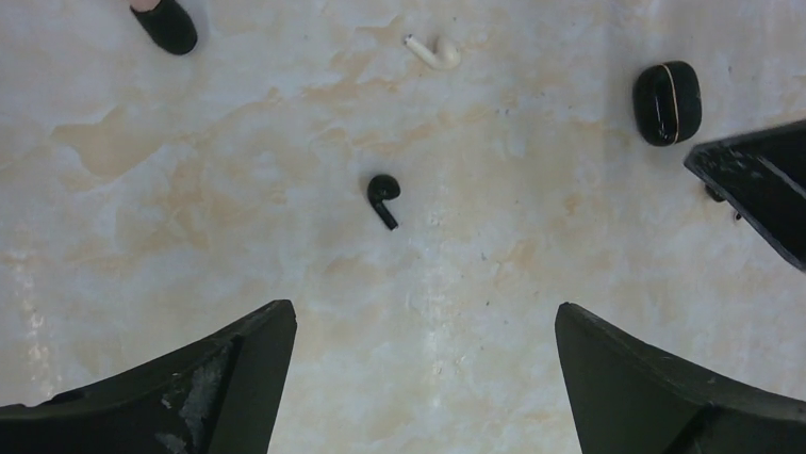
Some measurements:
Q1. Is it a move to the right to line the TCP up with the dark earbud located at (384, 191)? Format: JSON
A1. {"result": false}

